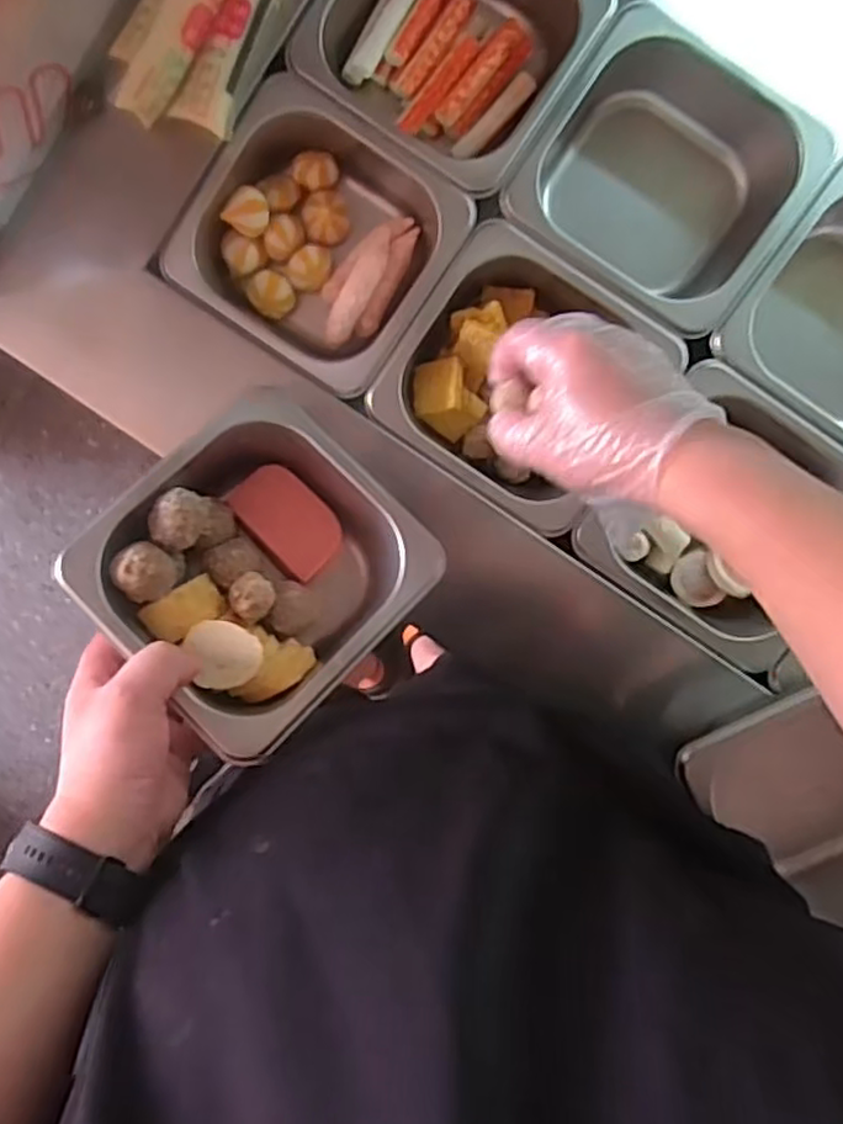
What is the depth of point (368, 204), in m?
0.550
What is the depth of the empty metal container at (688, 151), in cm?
59.4
